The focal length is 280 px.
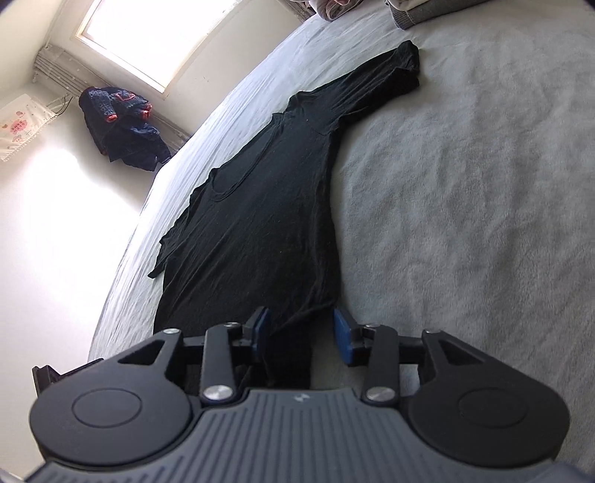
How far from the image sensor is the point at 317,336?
0.155 meters

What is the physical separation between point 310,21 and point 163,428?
1.422 m

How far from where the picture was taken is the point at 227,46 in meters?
1.903

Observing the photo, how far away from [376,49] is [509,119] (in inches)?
10.69

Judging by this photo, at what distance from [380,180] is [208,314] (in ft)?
0.675

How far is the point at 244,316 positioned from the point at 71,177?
2.467 m

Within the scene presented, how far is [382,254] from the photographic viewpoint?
0.152 meters

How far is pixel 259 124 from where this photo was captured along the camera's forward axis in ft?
1.612

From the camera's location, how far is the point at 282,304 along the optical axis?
0.189m

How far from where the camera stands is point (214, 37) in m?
1.832

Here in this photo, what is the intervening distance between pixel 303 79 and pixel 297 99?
13.0 centimetres

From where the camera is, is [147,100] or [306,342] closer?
[306,342]

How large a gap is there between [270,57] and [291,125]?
39.72 inches

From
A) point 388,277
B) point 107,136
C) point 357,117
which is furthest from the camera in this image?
point 107,136

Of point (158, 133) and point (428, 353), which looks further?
point (158, 133)

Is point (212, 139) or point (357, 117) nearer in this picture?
point (357, 117)

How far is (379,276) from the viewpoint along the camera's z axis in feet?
0.481

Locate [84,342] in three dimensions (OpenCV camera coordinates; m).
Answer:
(-1.381, 0.616, 1.295)

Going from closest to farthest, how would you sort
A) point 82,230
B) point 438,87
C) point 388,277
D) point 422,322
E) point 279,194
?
point 422,322 < point 388,277 < point 438,87 < point 279,194 < point 82,230

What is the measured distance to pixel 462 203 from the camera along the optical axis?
126 mm

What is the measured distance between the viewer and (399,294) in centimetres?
13.2

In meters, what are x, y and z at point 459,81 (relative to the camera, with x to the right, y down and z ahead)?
(0.128, -0.132, 0.166)

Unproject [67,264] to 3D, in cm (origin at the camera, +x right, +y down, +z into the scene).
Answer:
(-162.6, 12.7, 142.1)
